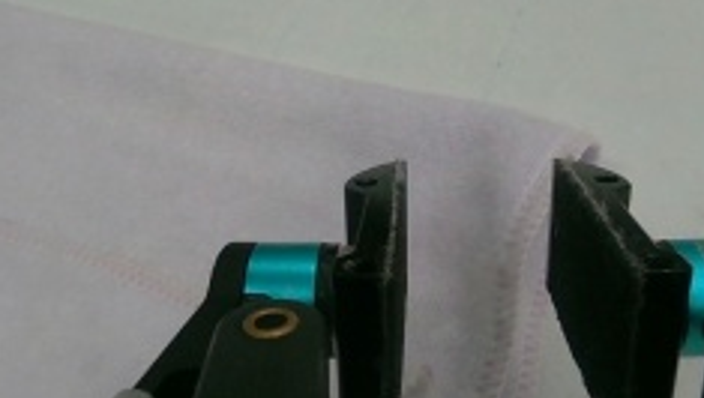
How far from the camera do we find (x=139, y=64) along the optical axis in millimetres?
226

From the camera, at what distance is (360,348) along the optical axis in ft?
0.25

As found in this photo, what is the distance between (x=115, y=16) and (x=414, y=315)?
0.540 ft

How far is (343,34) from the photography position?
21.1 cm

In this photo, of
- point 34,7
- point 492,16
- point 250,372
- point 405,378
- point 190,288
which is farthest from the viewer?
point 34,7

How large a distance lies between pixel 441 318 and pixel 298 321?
87 millimetres

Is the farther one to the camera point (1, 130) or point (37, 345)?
point (1, 130)

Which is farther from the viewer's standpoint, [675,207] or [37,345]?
[37,345]

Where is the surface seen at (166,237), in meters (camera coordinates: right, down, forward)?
(-0.050, 0.011, 0.184)

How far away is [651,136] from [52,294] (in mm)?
165

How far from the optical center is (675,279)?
0.07 m

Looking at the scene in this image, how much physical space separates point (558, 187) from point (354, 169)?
90 millimetres

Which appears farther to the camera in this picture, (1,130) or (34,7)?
(34,7)

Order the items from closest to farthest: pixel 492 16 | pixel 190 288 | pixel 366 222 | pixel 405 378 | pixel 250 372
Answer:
pixel 250 372, pixel 366 222, pixel 405 378, pixel 190 288, pixel 492 16

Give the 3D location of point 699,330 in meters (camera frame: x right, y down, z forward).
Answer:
(0.039, 0.015, 0.070)

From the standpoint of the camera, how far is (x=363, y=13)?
0.21 metres

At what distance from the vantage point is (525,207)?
0.16m

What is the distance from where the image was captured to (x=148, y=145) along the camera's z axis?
0.671 feet

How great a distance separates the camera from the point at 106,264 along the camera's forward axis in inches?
7.22

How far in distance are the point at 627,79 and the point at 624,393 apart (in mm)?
126

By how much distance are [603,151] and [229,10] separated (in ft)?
0.45

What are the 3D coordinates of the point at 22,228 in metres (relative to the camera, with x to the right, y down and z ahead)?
(-0.095, 0.009, 0.198)

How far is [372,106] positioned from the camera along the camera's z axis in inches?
7.54
